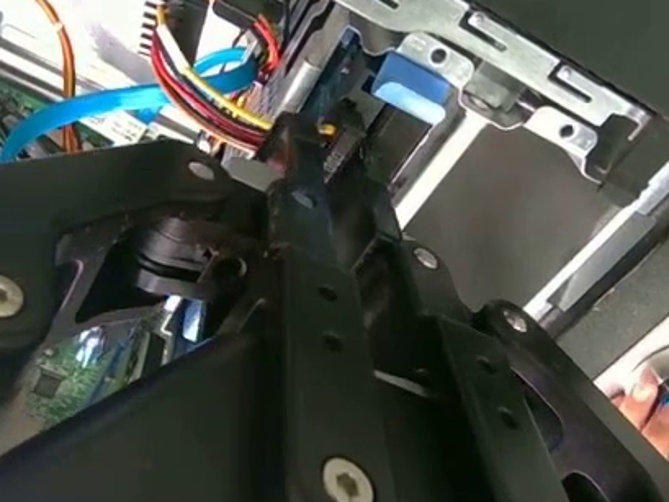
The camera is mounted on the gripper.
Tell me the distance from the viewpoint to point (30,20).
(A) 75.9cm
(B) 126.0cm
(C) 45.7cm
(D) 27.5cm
D
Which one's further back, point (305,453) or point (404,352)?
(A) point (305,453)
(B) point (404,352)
B
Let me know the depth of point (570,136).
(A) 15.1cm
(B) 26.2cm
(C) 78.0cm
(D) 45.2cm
A
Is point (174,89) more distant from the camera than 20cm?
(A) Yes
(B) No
B
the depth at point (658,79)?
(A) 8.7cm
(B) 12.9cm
B
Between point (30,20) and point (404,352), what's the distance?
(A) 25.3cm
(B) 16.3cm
A
